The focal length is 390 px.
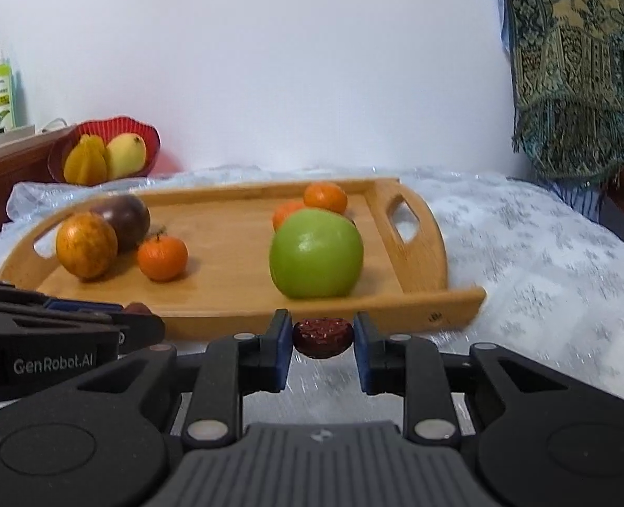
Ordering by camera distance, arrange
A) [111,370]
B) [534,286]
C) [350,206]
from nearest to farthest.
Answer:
[111,370] → [534,286] → [350,206]

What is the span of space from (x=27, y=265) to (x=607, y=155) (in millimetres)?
880

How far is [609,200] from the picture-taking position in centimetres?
56.6

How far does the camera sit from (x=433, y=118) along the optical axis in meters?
0.72

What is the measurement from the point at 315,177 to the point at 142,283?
1.241ft

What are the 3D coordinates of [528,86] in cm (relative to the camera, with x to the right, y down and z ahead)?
(41.7, -31.6, 61.4)

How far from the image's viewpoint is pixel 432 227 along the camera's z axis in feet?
0.91

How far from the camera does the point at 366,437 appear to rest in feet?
0.19

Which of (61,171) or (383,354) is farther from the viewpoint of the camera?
(61,171)

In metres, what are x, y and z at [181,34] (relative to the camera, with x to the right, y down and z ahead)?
(-0.269, -0.437, 0.666)

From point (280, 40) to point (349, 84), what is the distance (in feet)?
0.53

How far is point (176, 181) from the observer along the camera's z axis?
1.849ft

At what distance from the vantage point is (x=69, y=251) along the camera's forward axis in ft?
0.86

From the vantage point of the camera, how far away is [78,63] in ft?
2.26

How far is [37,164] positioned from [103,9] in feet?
1.24

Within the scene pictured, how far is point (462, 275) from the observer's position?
0.29 meters

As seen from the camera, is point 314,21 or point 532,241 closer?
point 532,241

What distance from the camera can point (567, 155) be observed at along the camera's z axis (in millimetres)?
570

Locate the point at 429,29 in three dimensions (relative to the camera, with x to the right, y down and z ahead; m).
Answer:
(0.228, -0.433, 0.642)

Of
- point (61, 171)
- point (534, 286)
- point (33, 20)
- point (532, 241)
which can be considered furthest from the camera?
point (33, 20)

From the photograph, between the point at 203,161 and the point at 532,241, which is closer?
the point at 532,241

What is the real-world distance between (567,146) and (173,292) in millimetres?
661

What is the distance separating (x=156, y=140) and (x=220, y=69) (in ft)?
0.63
